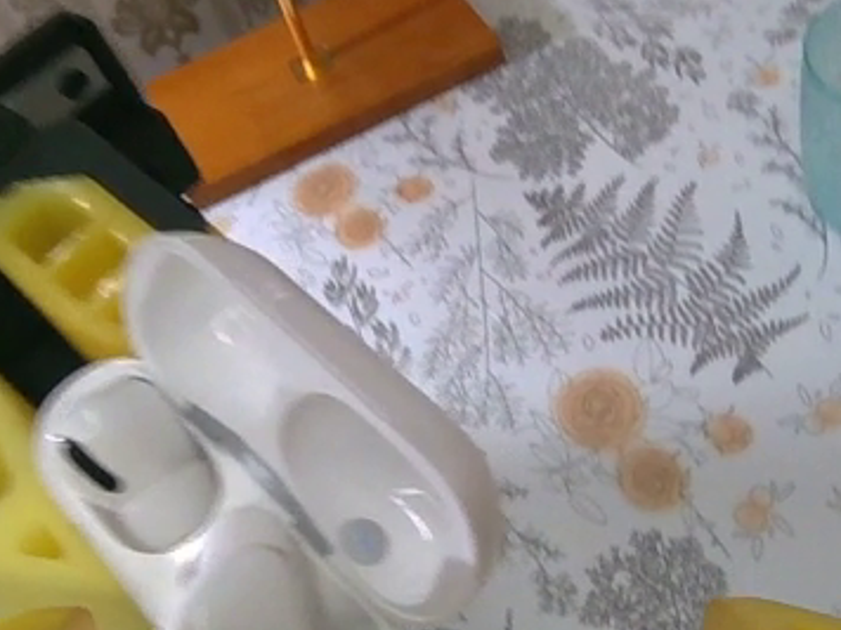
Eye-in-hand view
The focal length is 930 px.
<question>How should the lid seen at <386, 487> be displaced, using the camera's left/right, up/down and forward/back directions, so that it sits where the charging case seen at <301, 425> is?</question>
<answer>0.010 m to the left; 0.006 m up; 0.004 m forward</answer>
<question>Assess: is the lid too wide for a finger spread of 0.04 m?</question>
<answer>no</answer>
